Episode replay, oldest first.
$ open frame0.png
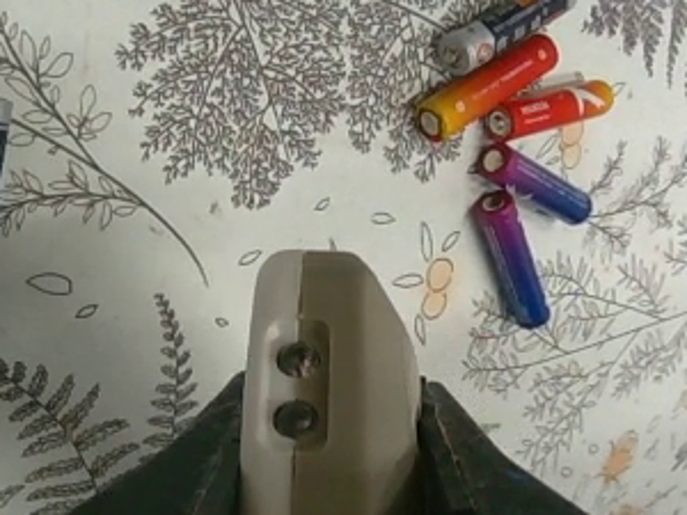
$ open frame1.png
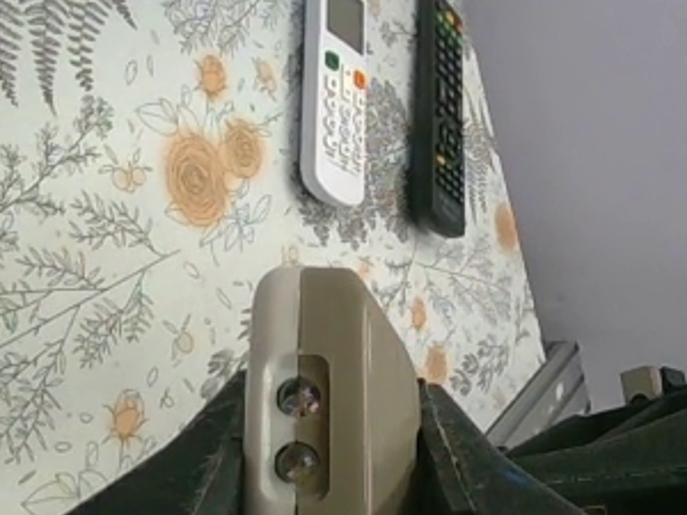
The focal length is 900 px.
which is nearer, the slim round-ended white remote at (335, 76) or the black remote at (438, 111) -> the slim round-ended white remote
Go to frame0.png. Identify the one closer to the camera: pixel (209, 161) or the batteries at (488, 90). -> pixel (209, 161)
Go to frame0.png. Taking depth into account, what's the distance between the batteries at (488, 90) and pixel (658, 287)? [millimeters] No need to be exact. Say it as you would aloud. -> one hundred thirty-three millimetres
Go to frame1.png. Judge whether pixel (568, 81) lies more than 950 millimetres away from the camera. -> no
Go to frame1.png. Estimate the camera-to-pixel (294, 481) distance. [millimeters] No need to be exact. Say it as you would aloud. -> one hundred one millimetres
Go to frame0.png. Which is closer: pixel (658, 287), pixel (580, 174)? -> pixel (580, 174)
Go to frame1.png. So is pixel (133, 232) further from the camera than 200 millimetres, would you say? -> yes
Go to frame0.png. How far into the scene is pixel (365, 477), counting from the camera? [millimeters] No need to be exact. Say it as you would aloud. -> ninety-nine millimetres
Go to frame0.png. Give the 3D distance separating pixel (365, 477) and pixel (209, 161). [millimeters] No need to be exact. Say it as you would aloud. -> ninety-four millimetres
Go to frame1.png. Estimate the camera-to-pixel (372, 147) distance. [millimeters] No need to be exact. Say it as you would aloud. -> five hundred sixty-three millimetres
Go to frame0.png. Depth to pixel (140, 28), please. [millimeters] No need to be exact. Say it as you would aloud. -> one hundred sixty-two millimetres
